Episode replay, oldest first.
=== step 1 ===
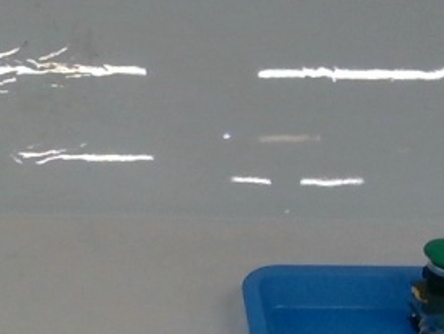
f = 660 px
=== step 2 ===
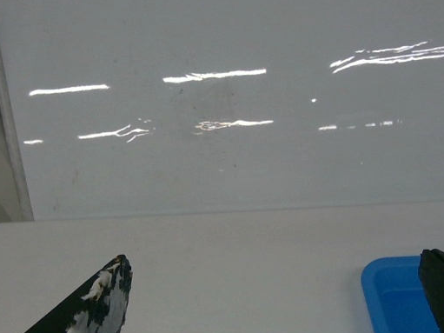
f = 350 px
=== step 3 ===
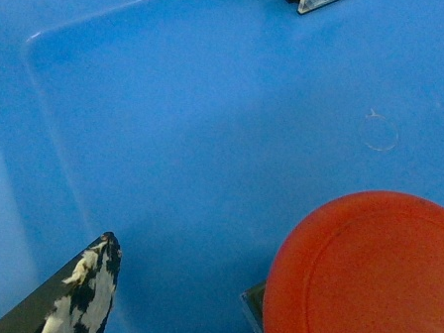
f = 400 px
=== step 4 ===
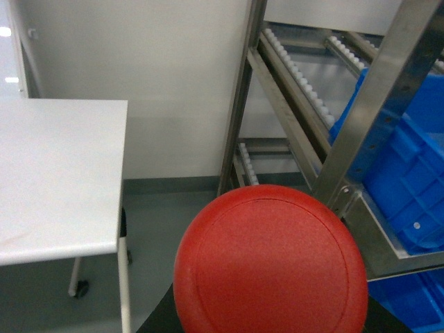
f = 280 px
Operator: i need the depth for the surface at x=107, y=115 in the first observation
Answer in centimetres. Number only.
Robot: 72
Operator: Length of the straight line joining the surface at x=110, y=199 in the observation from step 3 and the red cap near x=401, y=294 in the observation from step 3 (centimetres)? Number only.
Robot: 10
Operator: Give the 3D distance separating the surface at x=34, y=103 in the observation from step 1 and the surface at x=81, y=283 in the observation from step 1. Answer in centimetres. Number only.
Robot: 23
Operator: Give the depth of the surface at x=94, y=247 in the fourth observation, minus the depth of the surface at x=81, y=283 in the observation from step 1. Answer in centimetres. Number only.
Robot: -15
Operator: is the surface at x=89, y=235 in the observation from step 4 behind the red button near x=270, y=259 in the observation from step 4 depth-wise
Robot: yes
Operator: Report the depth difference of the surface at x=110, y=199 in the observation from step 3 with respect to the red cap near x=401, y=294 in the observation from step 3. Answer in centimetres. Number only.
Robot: 8
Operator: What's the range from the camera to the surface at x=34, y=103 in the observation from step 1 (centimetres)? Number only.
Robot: 71
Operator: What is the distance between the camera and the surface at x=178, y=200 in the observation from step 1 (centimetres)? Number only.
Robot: 73
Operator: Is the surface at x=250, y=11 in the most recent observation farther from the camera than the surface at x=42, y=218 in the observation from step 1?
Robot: yes
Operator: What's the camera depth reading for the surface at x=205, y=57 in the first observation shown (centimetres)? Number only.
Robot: 72
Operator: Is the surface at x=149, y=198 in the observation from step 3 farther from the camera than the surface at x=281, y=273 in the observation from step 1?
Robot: no
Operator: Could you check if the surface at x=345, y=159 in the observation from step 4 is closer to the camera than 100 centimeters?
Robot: yes
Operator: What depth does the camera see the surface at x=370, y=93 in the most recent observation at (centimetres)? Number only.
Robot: 42
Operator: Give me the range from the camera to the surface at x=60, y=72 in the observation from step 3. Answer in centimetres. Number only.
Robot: 16
